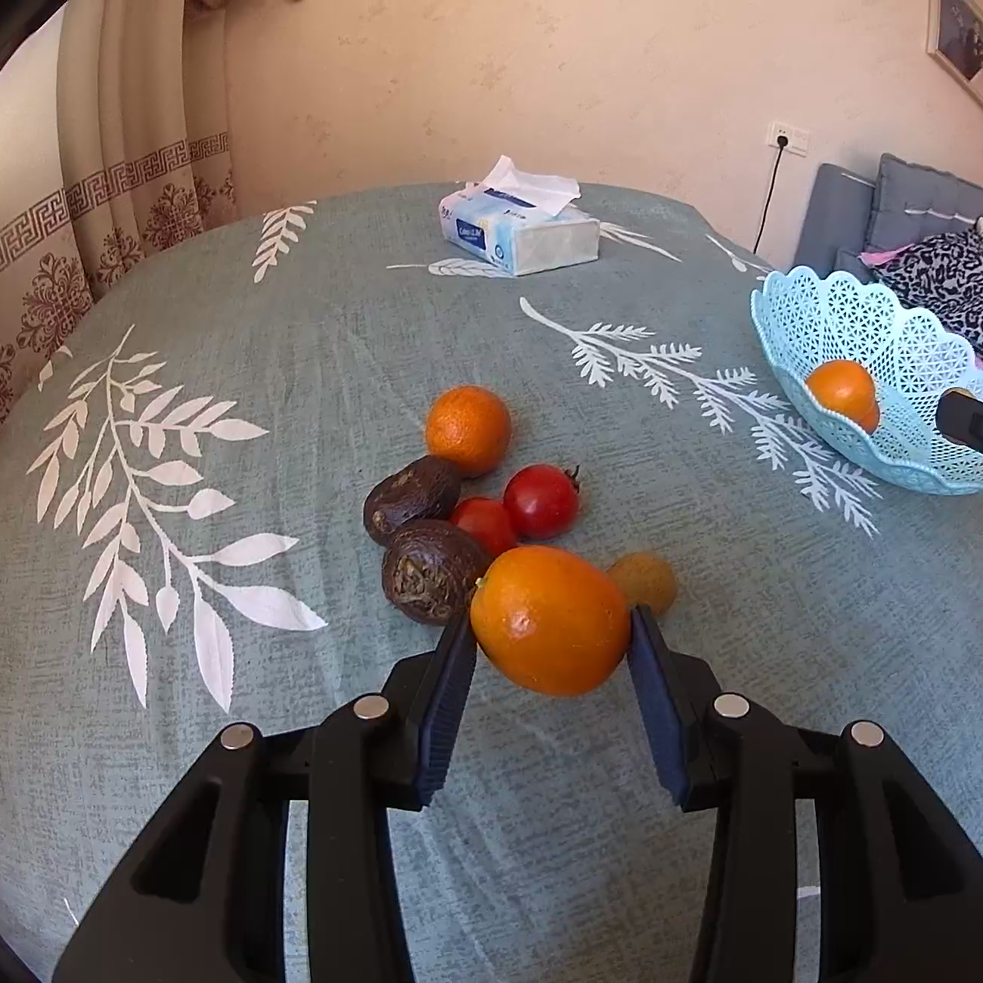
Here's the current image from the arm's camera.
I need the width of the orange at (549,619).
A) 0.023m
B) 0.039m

B

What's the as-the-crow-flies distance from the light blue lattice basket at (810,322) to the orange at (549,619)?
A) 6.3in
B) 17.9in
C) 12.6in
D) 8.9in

C

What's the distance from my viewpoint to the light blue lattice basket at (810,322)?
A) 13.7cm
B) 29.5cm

B

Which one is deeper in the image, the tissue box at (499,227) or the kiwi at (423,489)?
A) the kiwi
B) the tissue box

B

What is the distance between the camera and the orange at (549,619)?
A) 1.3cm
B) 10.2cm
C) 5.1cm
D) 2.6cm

B

